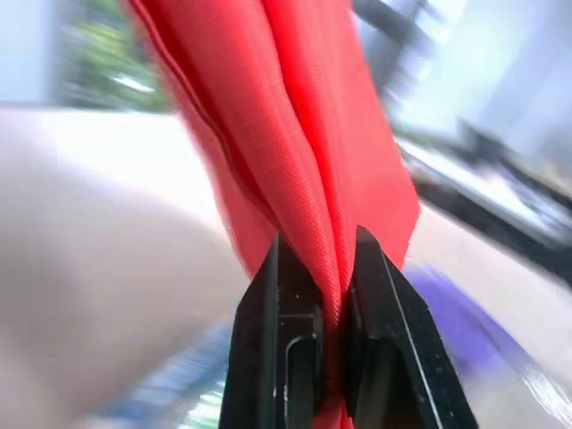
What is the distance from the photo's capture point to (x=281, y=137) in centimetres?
6.0

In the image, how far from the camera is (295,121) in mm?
62

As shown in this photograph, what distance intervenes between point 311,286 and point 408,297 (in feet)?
0.06

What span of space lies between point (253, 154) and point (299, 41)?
0.89 inches

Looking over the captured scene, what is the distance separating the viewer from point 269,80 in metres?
0.06

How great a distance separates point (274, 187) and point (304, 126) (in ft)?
0.04

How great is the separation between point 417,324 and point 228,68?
5.5 centimetres

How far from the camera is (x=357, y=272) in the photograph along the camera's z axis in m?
0.07

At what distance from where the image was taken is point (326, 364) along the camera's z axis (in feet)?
0.21

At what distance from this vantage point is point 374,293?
0.202 ft

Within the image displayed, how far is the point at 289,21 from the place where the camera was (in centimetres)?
6.4

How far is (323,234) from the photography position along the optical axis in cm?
6.2

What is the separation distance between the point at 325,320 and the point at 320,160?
0.03 metres

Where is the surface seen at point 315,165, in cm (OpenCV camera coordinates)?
(0.5, -0.9, 6.2)

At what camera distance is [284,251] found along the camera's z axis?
69mm

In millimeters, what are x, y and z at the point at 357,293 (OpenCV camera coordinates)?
(12, 14, 62)

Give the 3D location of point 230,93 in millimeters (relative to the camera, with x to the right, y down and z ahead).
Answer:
(-10, -22, 62)
